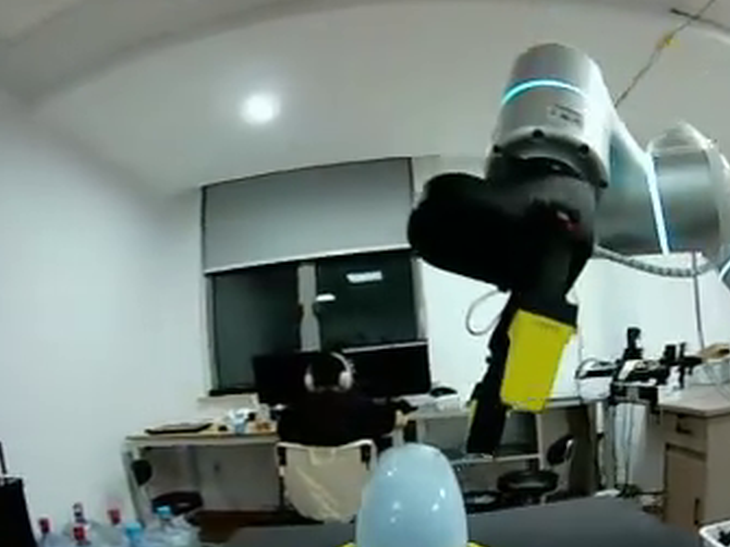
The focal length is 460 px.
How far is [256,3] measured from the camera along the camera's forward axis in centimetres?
162.8

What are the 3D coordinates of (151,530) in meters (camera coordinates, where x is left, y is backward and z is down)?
(0.919, -1.529, 0.995)

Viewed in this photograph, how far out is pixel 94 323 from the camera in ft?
7.753

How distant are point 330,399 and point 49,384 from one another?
1.467 m

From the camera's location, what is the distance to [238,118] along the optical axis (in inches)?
99.15

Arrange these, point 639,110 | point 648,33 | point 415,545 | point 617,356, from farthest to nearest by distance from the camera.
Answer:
point 617,356
point 639,110
point 648,33
point 415,545

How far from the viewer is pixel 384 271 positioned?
320.6cm

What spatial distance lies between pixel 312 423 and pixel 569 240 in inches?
72.71

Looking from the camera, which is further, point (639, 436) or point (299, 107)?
point (299, 107)

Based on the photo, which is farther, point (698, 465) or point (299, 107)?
point (299, 107)

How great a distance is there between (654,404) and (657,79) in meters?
1.707

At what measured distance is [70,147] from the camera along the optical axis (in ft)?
7.473

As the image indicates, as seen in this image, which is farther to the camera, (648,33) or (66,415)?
(66,415)

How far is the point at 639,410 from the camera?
2.011m

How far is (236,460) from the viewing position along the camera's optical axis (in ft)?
9.040

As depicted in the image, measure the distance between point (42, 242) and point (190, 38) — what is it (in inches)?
49.64

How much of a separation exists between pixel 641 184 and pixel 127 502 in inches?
113.27

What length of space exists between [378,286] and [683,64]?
7.860 feet

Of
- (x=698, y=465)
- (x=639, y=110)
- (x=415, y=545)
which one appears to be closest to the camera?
(x=415, y=545)

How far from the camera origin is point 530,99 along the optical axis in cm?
32.0

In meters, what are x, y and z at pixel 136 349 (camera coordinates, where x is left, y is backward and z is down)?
(1.513, -2.733, 0.428)

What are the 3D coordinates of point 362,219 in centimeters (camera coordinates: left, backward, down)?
(1.9, -323.5, -38.7)

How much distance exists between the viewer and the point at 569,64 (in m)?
0.347
